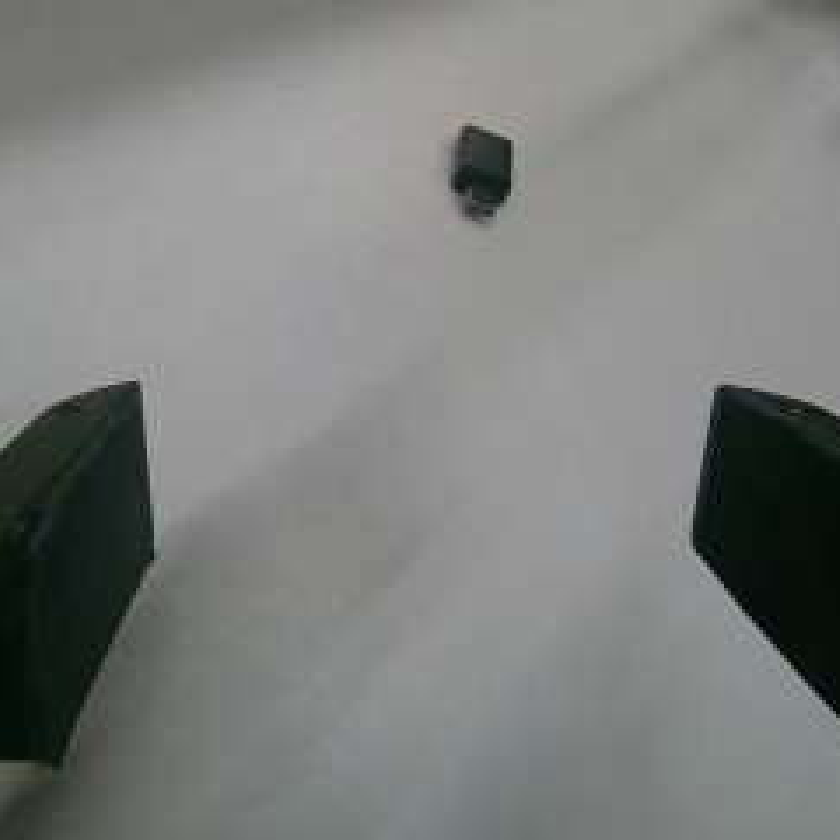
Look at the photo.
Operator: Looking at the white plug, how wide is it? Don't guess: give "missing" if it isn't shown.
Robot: missing
